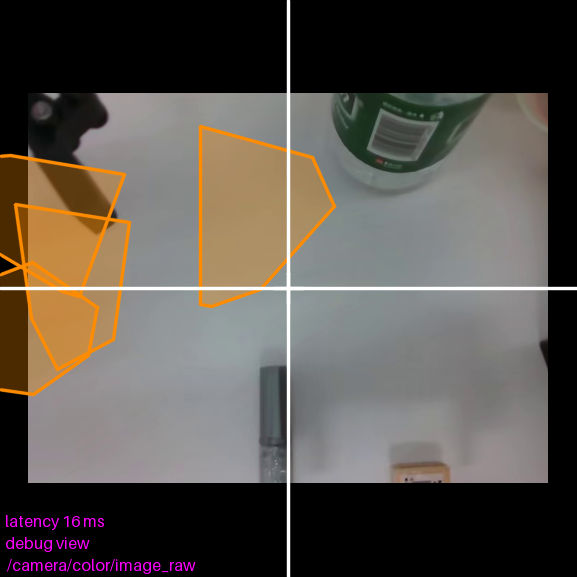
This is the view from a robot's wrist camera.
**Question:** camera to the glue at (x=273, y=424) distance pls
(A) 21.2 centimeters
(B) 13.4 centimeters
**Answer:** (A)

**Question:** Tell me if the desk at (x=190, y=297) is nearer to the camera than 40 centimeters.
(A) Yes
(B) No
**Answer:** (A)

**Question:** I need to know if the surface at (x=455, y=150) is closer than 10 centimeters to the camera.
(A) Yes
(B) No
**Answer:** (B)

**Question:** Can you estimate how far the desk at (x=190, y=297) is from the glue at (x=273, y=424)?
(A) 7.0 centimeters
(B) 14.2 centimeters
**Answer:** (A)

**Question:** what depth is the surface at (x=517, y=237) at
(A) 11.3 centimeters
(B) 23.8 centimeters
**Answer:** (B)

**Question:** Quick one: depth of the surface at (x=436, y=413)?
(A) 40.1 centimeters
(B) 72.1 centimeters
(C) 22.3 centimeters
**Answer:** (C)

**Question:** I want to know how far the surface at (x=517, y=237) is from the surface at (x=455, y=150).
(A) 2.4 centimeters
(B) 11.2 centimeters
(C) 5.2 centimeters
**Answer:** (C)

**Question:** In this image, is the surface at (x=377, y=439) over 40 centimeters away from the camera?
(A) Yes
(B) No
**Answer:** (B)

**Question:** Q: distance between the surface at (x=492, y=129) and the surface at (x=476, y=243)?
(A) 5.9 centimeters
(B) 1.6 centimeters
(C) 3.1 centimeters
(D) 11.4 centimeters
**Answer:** (A)

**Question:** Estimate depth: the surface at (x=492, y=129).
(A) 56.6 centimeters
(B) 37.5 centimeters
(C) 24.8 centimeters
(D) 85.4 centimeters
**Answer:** (C)

